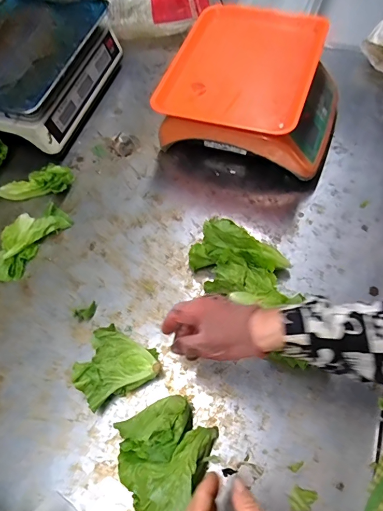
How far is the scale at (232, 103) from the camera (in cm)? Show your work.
Opposite edges: (150, 97), (338, 97)
True size: about 32.9 cm
Apparent size = 338 - 150 = 188 px
Focal length: about 370 px
Depth = focal length * true size / apparent size = 370 * 32.9 / 188 = 64.8 cm
